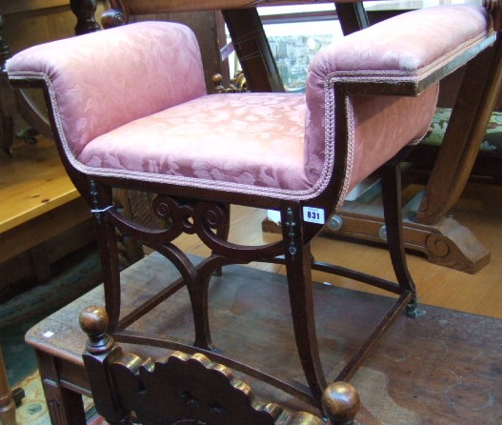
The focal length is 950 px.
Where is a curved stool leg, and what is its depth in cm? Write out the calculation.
Position in the image: (303, 303)
Edges: (290, 210), (316, 404)
Apparent size = √((316 - 290)² + (404 - 210)²) = 196 px
Physical size ≈ 29.3 cm
Distance = focal length × physical size / apparent size = 950 × 29.3 / 196 = 142.0 cm
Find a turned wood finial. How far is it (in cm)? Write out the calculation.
Position in the image: (95, 329)
Edges: (90, 306), (101, 353)
Apparent size = √((101 - 90)² + (353 - 306)²) = 48 px
Physical size ≈ 6.5 cm
Distance = focal length × physical size / apparent size = 950 × 6.5 / 48 = 128.6 cm
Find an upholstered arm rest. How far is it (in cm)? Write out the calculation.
Position in the image: (113, 75)
Edges: (14, 85), (199, 62)
Apparent size = √((199 - 14)² + (85 - 62)²) = 186 px
Physical size ≈ 30.9 cm
Distance = focal length × physical size / apparent size = 950 × 30.9 / 186 = 157.8 cm
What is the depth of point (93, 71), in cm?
153.1
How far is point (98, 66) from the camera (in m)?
1.543
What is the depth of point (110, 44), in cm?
159.0
